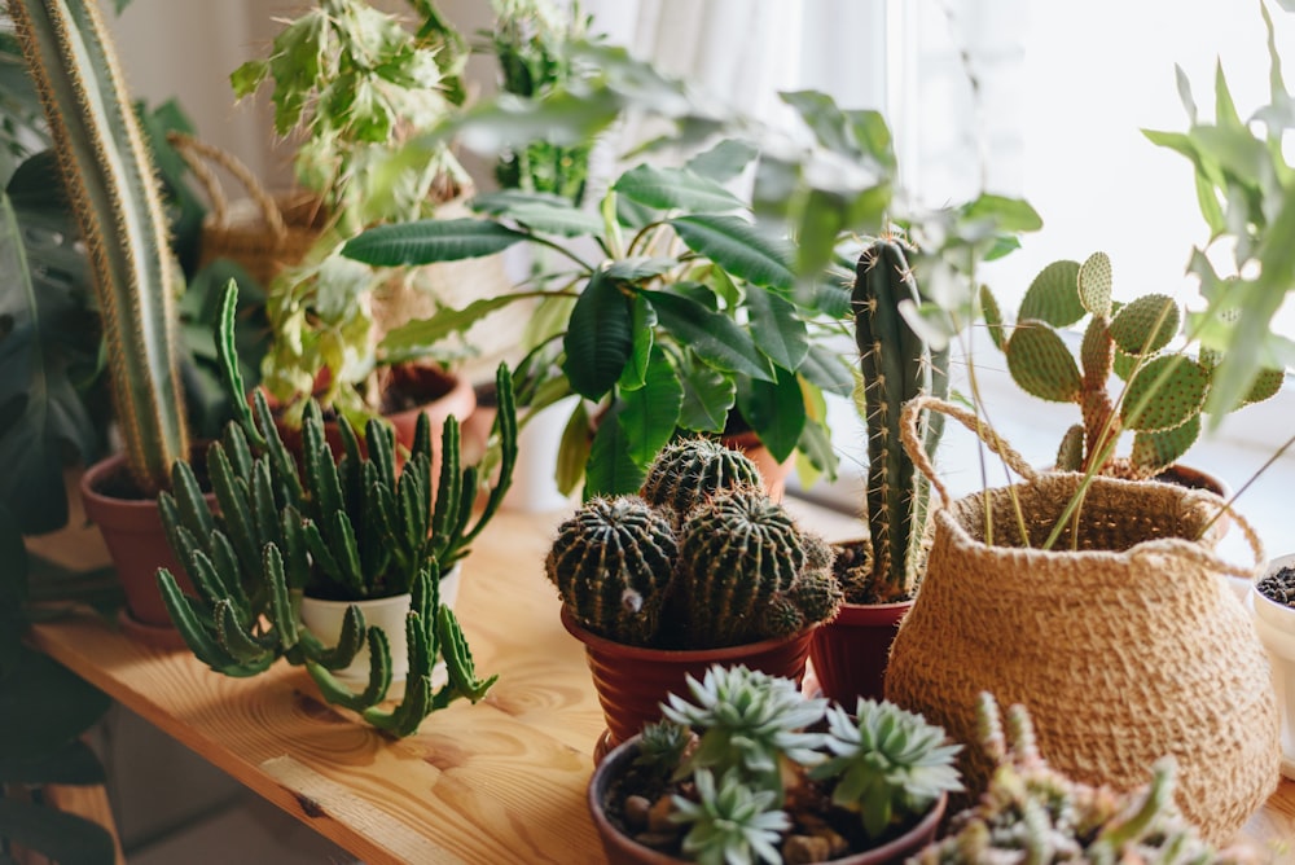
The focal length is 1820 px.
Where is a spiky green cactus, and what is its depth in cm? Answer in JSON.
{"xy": [325, 550], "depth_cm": 131.1}
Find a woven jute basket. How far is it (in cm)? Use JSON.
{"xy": [1096, 635], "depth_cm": 101.9}
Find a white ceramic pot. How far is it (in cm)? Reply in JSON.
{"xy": [382, 619], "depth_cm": 136.0}
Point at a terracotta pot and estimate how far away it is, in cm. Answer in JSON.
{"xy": [668, 671], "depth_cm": 114.3}
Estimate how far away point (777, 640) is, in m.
1.141
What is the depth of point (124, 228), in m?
1.424
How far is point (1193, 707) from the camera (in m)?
1.018
